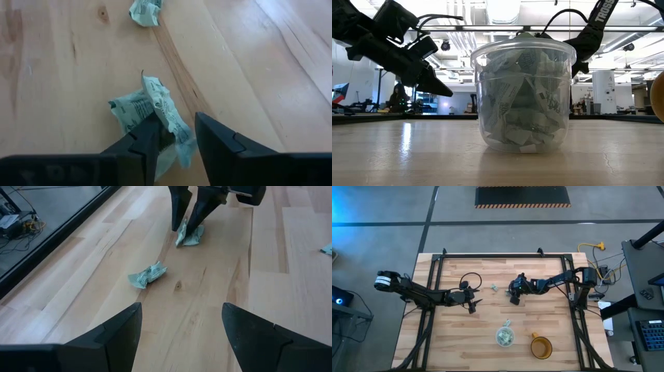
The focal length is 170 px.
Query: What lateral offset separates the sachet at (150, 112) from the gripper's fingertips (inches)? Just the number. Count right as positive.
Result: -0.7
Query: Guess how far the sachet at (150, 112) is from the lens. Measure in inches. Just the number.
Result: 4.0
